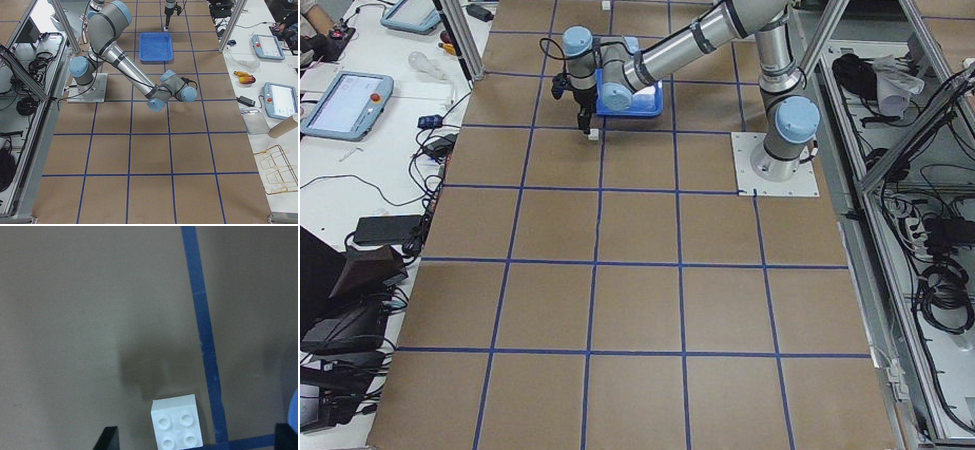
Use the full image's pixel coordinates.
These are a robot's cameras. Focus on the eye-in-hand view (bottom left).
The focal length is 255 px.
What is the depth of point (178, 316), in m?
0.184
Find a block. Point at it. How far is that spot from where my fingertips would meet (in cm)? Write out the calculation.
Where the fingertips would meet: pixel (194, 430), depth ≈ 16.0 cm
Block: pixel (178, 423), depth ≈ 17.7 cm
Forward = object depth - fingertip depth = 17.7 - 16.0 = 1.7 cm
Right of the fingertips ≈ -1.0 cm
Down from the fingertips ≈ 0.1 cm
Straight-line distance = sqrt(forward^2 + right^2 + down^2) = sqrt(1.7^2 + (-1.0)^2 + 0.1^2) = 2.0 cm
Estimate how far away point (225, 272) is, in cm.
17.9
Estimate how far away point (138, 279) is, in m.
0.180
